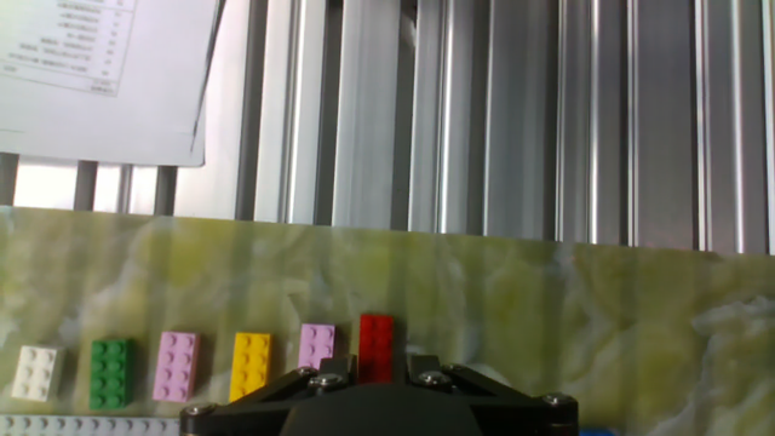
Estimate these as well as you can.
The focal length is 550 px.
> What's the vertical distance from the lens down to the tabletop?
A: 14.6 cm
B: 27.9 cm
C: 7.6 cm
B
